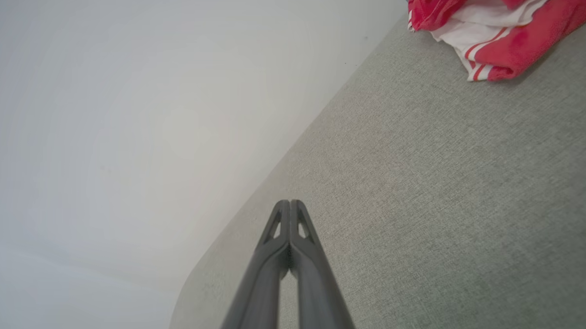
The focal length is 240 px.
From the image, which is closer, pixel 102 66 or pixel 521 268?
pixel 521 268

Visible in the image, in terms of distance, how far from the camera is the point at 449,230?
0.15m

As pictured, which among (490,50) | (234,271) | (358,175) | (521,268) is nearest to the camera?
(521,268)

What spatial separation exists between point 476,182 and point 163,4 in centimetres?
50.2

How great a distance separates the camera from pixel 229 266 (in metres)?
0.40

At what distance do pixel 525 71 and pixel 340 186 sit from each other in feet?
0.55

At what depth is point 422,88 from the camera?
229 mm

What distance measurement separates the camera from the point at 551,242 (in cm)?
11.3

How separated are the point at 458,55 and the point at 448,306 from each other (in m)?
0.19

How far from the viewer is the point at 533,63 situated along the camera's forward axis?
15.6 cm

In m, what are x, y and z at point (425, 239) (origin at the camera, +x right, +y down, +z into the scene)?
(0.089, 0.051, 0.163)

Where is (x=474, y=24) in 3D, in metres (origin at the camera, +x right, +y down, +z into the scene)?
(0.156, -0.121, 0.204)

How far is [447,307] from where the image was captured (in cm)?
13.7

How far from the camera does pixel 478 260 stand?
13.5 centimetres

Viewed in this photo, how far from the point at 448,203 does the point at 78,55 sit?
57.9cm

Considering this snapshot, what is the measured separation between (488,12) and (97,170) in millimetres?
701

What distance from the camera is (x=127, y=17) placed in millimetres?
394

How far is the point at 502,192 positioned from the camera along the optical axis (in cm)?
13.9

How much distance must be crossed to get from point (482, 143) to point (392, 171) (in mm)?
66

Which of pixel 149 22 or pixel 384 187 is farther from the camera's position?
pixel 149 22

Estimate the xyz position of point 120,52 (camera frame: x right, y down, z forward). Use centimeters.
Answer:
(-31.0, -20.2, 41.8)

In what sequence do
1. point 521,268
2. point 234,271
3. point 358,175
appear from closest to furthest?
1. point 521,268
2. point 358,175
3. point 234,271

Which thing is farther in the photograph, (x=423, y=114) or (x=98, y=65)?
(x=98, y=65)
